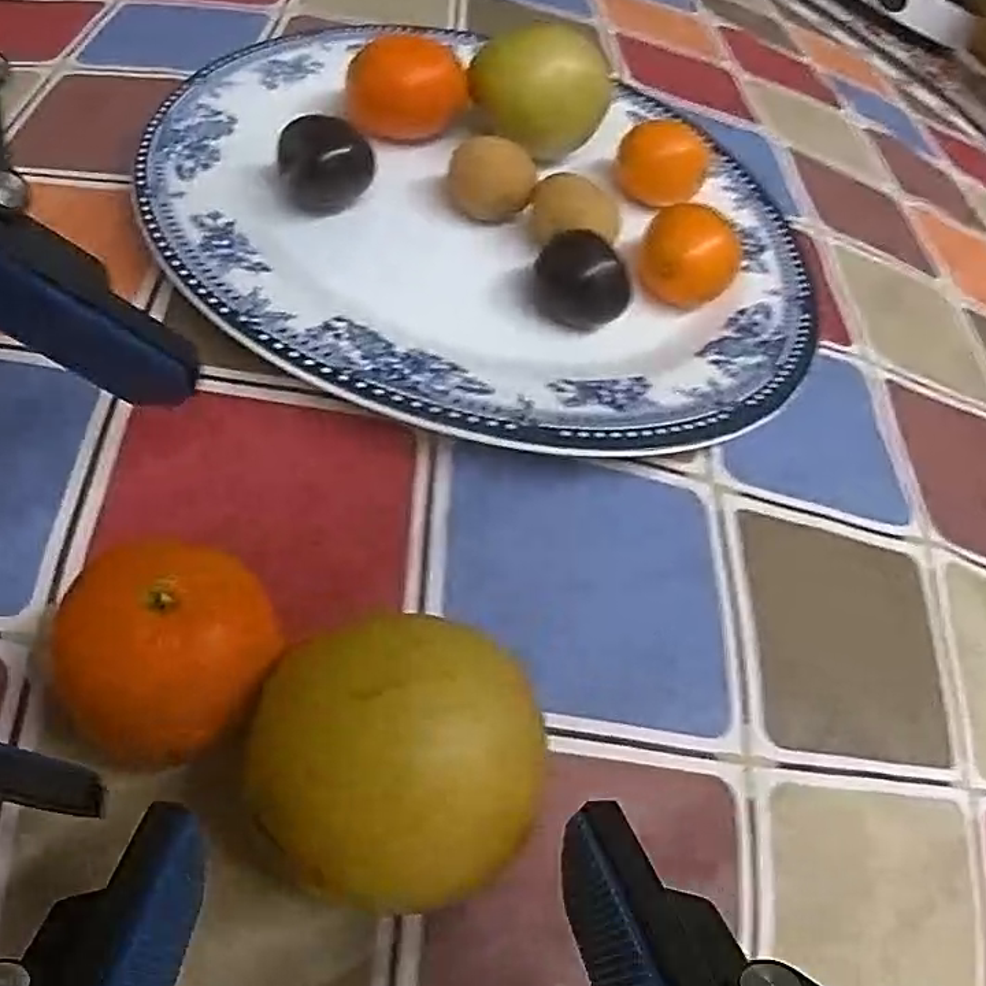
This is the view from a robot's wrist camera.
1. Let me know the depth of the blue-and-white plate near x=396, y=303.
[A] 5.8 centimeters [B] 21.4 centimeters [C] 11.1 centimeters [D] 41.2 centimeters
[B]
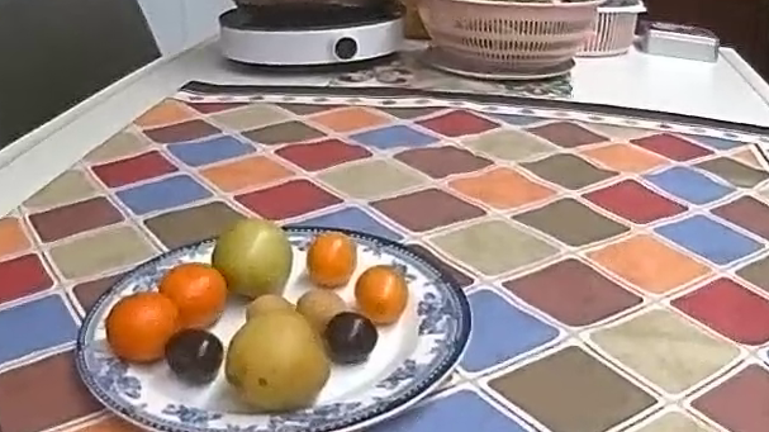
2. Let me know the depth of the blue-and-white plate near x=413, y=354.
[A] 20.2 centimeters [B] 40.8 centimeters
[B]
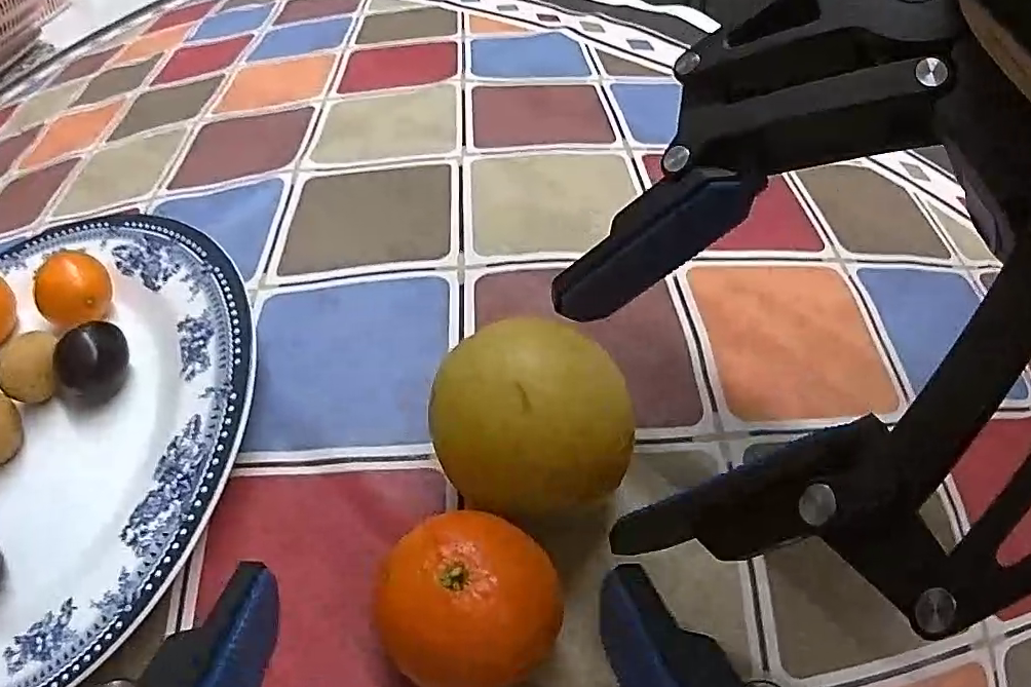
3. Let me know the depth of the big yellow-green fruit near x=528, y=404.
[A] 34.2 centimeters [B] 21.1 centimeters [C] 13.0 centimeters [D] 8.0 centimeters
[C]
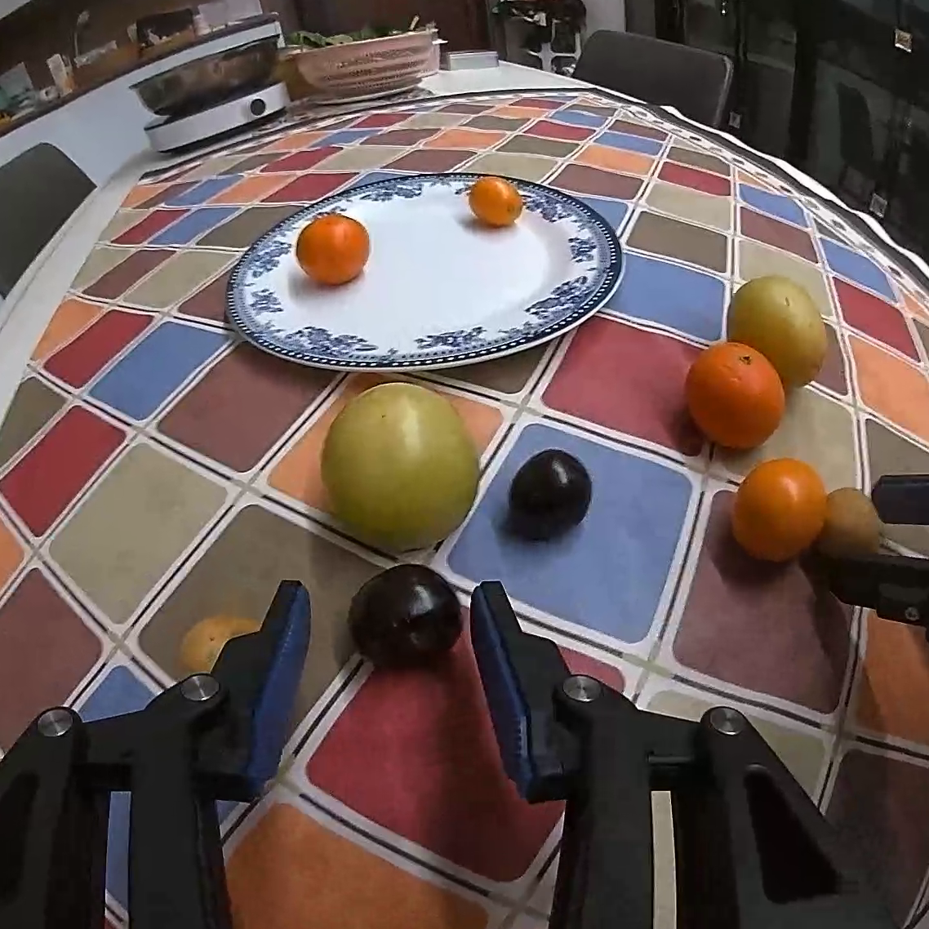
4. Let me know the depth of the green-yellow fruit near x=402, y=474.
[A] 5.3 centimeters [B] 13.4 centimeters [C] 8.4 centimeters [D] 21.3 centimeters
[B]
